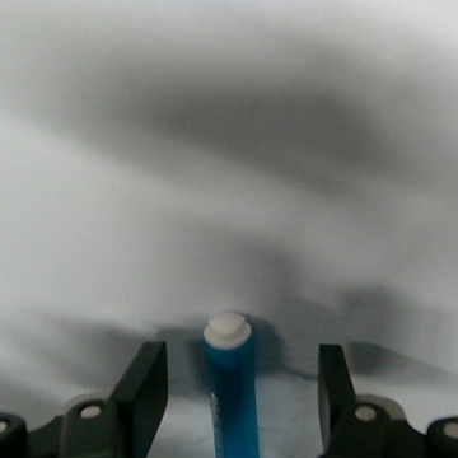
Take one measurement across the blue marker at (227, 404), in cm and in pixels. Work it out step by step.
Physical size ≈ 1.5 cm
Edge pixels: (211, 406), (256, 402)
Size in pixels = √((256 − 211)² + (406 − 402)²) = 45 px
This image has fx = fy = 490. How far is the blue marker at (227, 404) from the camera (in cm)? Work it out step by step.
Depth = focal length × physical size / size in pixels = 490 × 1.5 / 45 = 16.3 cm
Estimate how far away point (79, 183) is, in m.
0.153
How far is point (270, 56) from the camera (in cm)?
14.1
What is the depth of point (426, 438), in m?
0.111
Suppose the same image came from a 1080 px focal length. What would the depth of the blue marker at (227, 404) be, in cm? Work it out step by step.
Depth = focal length × physical size / size in pixels = 1080 × 1.5 / 45 = 36.0 cm
